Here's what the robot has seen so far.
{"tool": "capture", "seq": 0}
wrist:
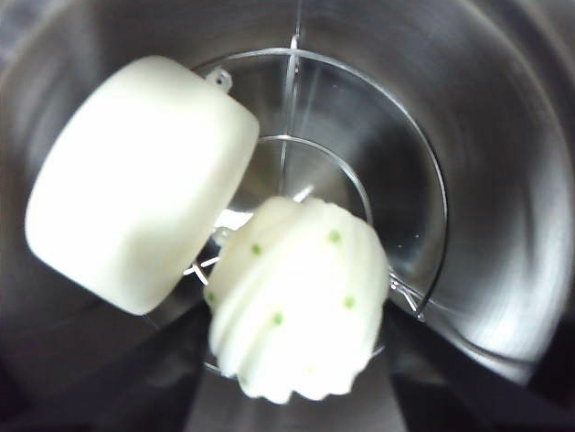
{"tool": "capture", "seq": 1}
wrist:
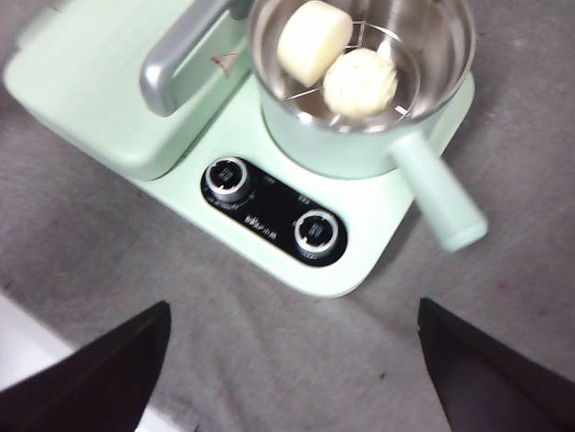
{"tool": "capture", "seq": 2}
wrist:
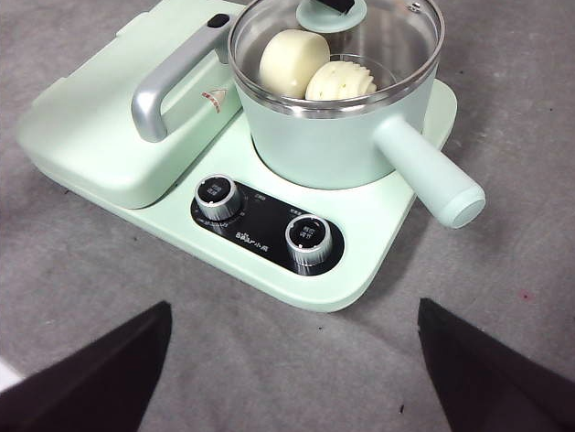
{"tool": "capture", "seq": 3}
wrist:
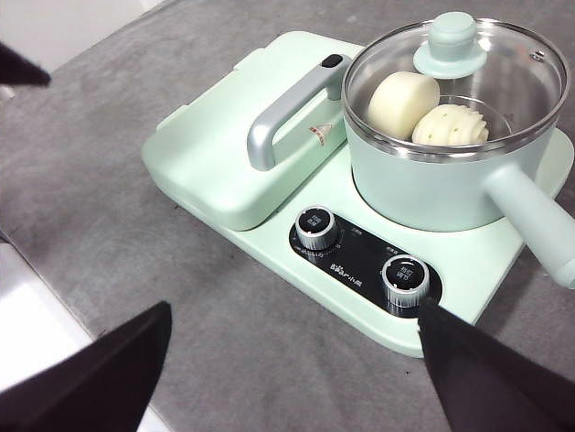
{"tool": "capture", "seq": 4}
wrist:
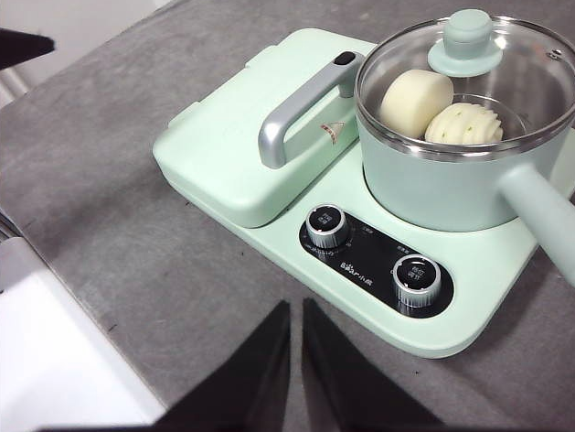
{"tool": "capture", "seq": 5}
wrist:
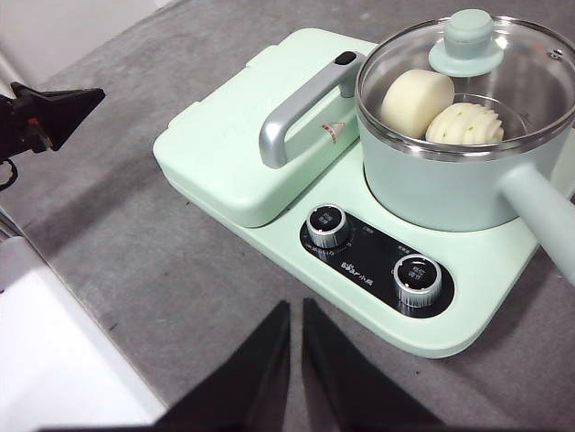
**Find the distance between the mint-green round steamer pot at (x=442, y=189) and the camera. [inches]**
11.3

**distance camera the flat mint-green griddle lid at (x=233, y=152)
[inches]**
15.3

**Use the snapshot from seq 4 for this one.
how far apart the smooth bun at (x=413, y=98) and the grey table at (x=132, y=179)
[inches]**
14.6

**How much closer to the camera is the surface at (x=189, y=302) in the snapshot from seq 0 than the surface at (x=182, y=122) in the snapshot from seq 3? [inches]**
11.0

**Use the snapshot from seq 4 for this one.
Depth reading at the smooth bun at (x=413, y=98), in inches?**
12.8

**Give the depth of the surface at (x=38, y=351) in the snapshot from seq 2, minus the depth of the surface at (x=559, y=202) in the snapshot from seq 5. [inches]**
4.1

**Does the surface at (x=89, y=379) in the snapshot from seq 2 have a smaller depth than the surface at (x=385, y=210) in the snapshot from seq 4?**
yes

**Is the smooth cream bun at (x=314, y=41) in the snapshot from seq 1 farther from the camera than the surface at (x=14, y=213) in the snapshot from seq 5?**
no

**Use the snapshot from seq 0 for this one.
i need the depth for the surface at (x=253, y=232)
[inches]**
4.4

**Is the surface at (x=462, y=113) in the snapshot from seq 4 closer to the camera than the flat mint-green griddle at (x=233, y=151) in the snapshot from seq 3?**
yes

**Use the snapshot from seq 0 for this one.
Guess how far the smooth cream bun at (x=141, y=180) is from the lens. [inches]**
3.5

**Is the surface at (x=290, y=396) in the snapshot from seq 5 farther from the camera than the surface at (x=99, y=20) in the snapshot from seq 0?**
yes

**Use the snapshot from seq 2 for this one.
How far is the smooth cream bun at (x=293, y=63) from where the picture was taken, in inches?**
12.6

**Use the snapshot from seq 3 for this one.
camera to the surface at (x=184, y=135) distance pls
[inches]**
16.5

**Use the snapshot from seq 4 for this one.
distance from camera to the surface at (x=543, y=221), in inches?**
9.7

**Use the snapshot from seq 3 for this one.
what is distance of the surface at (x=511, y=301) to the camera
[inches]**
13.3

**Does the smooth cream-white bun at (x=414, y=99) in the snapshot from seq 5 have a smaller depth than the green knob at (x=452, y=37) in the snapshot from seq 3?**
no

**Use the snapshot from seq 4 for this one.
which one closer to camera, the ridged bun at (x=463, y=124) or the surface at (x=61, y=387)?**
ridged bun at (x=463, y=124)

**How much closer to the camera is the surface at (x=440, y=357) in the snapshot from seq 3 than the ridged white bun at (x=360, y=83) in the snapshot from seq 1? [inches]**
7.4

